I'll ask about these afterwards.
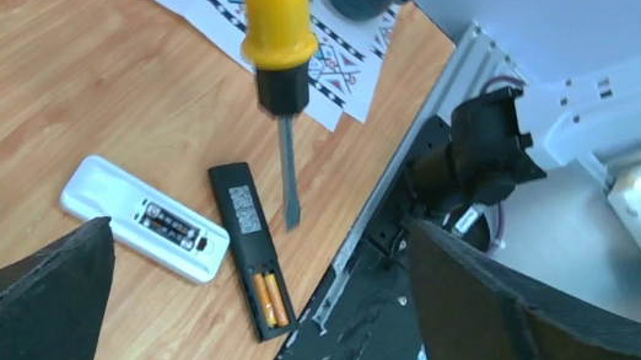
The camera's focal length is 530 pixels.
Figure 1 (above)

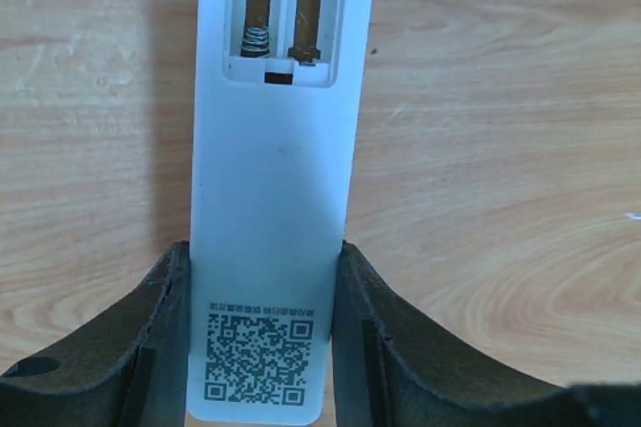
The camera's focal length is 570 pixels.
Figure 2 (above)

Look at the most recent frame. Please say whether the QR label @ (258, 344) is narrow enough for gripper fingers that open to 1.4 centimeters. No
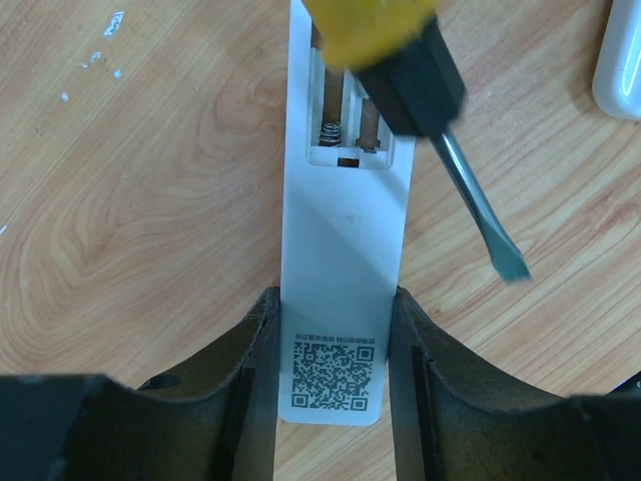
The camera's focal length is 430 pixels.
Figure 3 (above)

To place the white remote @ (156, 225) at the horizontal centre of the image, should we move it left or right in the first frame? Right
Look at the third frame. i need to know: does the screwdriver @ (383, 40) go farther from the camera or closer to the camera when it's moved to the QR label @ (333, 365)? Farther
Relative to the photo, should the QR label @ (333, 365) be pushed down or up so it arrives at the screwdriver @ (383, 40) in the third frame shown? Up
